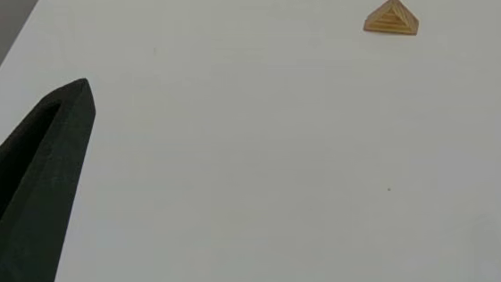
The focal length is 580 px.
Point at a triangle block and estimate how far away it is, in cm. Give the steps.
Location: (393, 20)
Opposite edges: (372, 13), (415, 17)
Apparent size = √((415 - 372)² + (17 - 13)²) = 43 px
Actual size ≈ 3.9 cm
Depth = focal length · actual size / apparent size = 580 · 3.9 / 43 = 52.6 cm
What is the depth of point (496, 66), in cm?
47.5
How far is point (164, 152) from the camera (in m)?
0.42
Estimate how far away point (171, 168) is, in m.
0.41
